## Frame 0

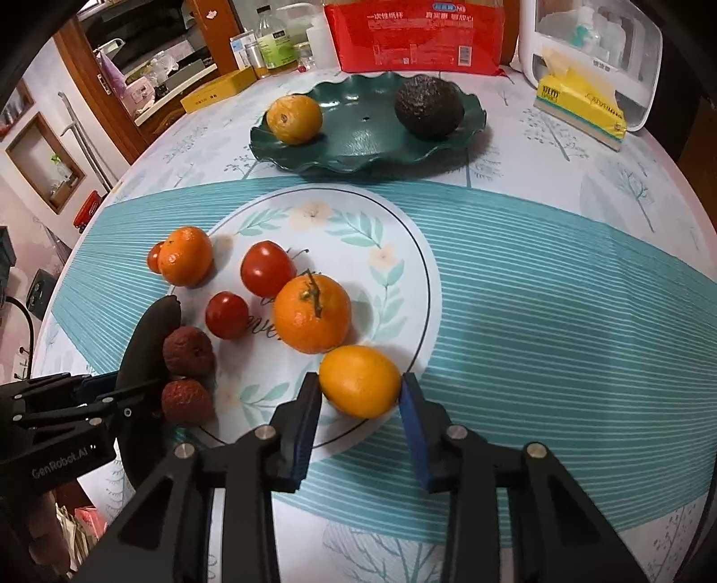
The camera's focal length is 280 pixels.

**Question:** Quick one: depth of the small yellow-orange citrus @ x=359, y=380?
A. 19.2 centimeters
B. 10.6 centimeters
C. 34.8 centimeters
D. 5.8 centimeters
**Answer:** B

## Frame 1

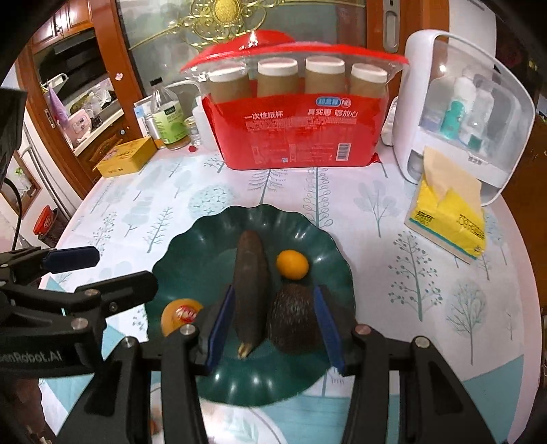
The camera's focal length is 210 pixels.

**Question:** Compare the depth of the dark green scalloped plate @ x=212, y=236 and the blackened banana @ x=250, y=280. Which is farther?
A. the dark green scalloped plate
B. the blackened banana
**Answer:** A

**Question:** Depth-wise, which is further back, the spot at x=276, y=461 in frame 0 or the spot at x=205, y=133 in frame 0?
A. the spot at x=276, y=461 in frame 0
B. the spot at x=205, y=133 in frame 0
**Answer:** B

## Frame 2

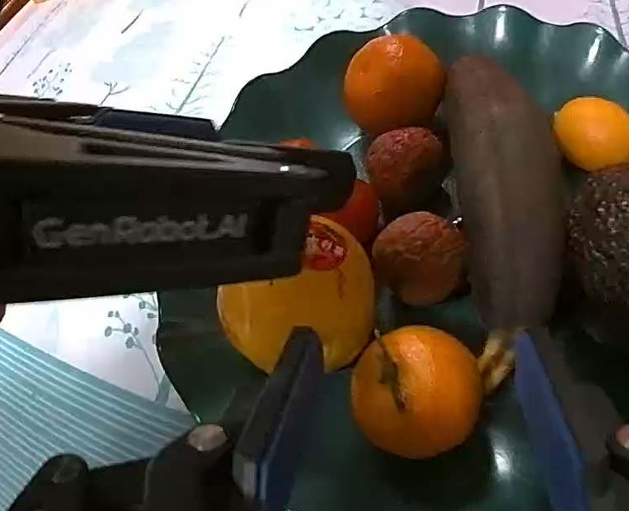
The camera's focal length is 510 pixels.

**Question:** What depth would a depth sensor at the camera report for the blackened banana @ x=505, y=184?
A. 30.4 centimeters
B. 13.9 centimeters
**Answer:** B

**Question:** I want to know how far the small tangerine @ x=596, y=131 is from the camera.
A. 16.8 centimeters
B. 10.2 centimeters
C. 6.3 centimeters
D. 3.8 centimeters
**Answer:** A

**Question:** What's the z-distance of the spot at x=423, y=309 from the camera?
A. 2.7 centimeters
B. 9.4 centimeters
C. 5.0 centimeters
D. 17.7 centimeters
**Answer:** D

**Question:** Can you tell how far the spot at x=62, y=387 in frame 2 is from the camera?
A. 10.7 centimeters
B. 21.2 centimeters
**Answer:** B

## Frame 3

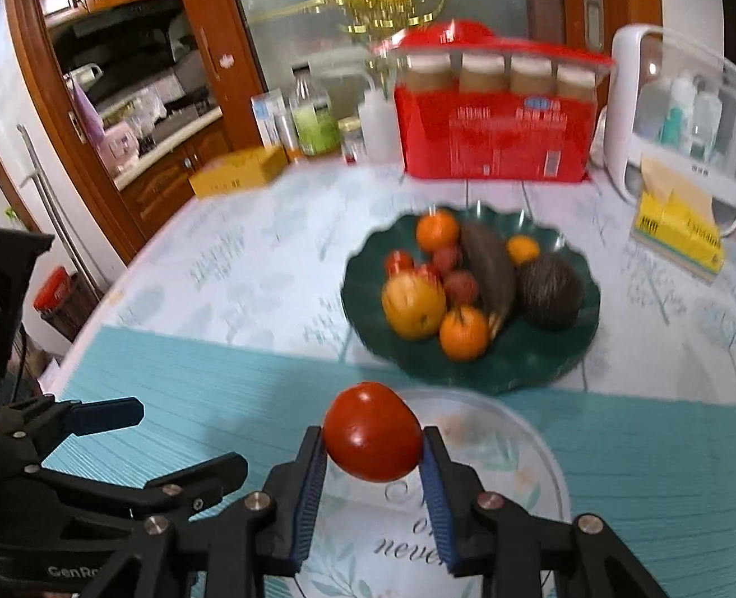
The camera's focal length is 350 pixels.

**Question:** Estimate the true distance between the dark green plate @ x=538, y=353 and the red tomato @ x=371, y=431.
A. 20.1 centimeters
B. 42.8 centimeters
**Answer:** A

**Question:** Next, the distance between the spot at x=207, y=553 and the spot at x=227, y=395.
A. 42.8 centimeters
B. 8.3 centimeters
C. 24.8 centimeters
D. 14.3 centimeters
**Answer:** C

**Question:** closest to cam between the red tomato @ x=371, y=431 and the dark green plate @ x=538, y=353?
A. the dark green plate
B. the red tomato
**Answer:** B

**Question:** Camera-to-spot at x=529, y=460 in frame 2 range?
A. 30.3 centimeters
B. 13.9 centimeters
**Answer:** B

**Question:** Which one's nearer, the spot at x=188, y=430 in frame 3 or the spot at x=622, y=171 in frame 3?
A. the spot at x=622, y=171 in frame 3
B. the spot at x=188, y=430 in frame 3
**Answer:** B

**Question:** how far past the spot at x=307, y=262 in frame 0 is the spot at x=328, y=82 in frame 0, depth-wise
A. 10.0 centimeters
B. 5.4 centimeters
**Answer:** A

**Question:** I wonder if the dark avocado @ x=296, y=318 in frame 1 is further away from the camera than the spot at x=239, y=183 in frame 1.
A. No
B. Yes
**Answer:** A

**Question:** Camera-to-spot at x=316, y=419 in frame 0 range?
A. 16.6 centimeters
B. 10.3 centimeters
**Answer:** B

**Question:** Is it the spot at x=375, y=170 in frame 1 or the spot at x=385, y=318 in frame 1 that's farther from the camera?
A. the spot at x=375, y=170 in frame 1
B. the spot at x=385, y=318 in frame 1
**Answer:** A

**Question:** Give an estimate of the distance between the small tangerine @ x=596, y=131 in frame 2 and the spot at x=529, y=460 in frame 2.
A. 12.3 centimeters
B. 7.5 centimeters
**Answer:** A

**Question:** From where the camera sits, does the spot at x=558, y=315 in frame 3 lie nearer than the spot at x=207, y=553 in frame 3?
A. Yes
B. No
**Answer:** B

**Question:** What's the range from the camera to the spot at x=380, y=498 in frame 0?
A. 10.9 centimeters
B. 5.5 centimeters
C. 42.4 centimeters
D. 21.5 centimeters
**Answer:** A

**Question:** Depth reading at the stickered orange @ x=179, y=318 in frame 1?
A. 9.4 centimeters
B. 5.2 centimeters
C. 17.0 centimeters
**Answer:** C

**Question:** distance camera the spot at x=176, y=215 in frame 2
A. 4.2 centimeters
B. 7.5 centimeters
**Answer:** B

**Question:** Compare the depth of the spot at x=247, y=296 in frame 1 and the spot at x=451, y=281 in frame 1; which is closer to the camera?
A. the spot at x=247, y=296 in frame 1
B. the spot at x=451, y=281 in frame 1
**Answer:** A

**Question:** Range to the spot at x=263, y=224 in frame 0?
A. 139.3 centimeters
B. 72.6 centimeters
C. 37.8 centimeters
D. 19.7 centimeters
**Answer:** D

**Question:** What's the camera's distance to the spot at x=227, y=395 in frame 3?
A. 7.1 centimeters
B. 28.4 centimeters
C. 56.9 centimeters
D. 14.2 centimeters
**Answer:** B

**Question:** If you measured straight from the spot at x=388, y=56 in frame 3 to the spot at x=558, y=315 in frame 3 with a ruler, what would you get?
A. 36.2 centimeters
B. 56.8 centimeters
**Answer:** A

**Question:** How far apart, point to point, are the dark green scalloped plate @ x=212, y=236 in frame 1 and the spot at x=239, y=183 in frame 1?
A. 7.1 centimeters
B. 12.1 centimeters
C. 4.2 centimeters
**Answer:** B

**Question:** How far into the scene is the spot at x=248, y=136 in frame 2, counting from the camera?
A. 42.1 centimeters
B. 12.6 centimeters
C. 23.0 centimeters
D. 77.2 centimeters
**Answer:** C

